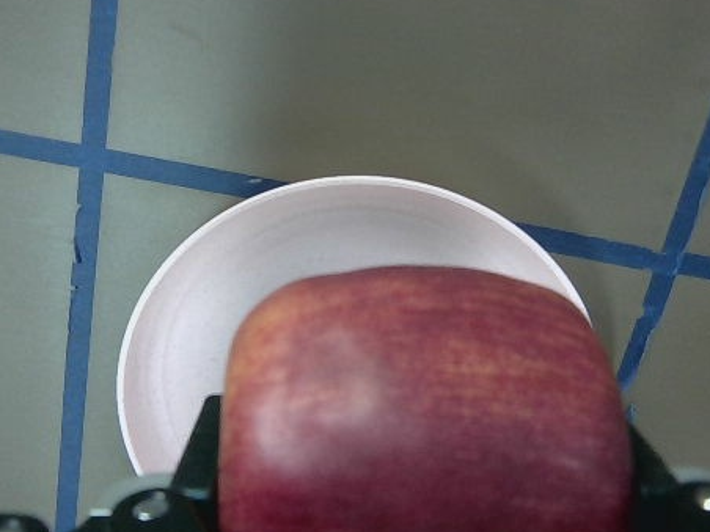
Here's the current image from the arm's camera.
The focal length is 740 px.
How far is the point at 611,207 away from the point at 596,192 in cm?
The point at 611,207 and the point at 596,192 are 1.0 cm apart.
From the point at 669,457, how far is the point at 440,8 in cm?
Going straight from the point at 669,457 to the point at 440,8 covers 22.6 cm.
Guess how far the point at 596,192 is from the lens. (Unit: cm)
The point at 596,192 sits 29.5 cm from the camera.
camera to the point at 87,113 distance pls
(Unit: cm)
From the viewpoint of this photo, the point at 87,113 is 28.6 cm away.
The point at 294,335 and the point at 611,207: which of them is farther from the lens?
Of the pair the point at 294,335 and the point at 611,207, the one farther out is the point at 611,207.
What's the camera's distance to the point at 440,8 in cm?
Along the camera's viewing axis, the point at 440,8 is 27.2 cm out.
